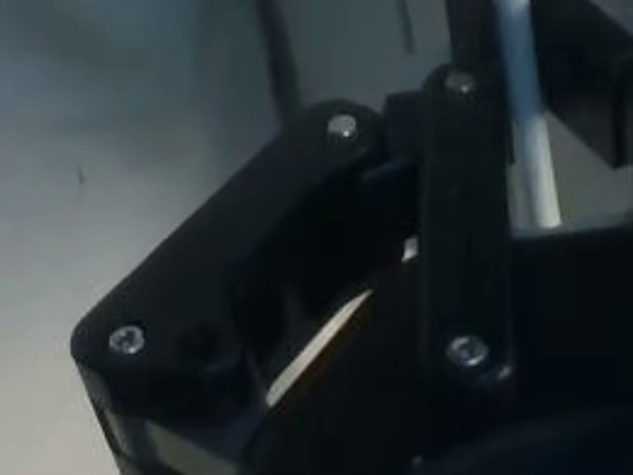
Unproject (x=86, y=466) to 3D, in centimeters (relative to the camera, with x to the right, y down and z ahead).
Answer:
(-9.0, 9.0, 58.0)

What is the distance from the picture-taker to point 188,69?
0.540 m

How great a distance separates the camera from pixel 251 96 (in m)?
0.558

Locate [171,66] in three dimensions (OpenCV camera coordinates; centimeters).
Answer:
(-5.3, -6.2, 53.6)

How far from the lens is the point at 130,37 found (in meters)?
0.524

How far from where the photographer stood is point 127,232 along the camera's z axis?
1.813ft

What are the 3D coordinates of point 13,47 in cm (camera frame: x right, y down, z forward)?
(-10.3, -6.4, 50.2)

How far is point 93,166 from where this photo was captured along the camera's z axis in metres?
0.535

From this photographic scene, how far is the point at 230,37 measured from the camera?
0.545 m

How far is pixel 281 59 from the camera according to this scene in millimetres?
557

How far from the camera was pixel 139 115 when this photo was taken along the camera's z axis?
53.7cm

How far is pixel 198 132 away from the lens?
1.813ft
